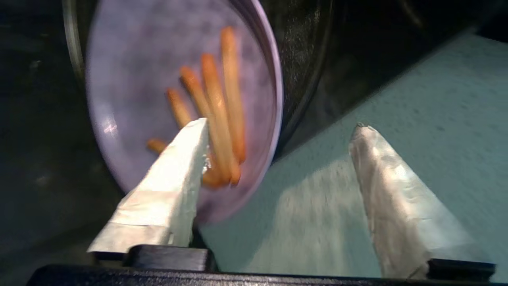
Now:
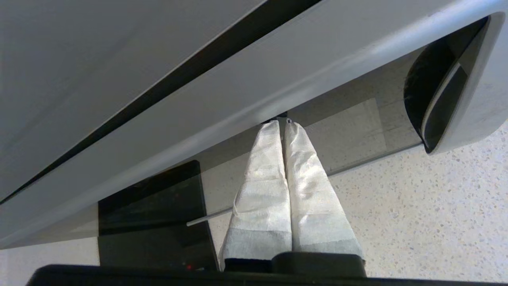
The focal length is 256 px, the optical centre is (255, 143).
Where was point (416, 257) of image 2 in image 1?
out of view
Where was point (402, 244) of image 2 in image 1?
out of view
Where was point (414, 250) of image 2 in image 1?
out of view
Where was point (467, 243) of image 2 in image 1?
out of view
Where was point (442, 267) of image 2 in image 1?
out of view
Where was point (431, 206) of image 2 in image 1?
out of view
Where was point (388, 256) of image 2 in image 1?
out of view
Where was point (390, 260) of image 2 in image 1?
out of view
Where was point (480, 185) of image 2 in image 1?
out of view
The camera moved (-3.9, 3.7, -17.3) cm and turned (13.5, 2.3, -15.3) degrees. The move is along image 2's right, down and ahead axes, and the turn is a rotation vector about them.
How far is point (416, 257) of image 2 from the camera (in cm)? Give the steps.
Same point in image 1: out of view, so can't triangulate
Estimated depth ≈ 29.3 cm
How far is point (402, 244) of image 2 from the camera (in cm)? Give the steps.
Same point in image 1: out of view, so can't triangulate
Estimated depth ≈ 30.2 cm
